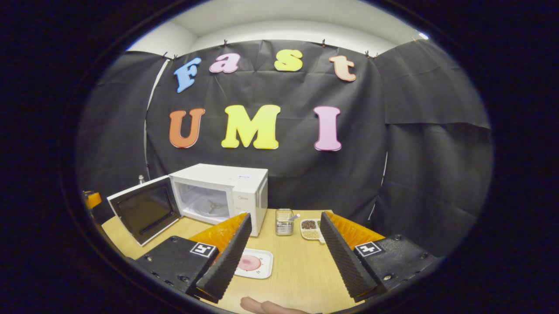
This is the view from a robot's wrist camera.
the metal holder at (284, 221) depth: 21.1in.
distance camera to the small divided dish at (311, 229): 21.2in.
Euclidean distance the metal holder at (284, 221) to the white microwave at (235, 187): 10.5in.
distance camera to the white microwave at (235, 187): 17.9in.
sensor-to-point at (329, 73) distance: 28.8in.
